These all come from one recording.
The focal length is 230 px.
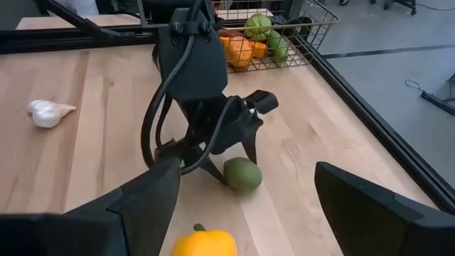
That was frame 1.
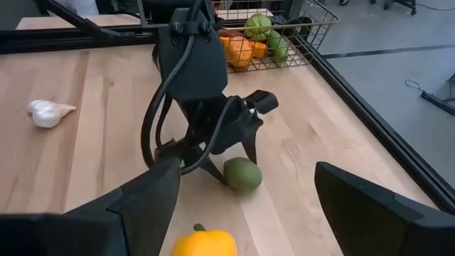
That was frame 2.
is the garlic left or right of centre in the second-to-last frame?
left

